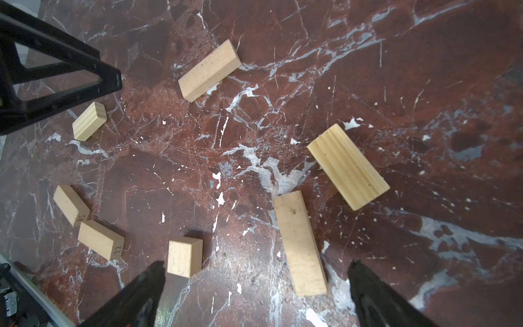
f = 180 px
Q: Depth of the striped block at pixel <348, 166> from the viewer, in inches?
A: 5.7
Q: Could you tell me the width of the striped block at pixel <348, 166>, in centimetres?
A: 3.0
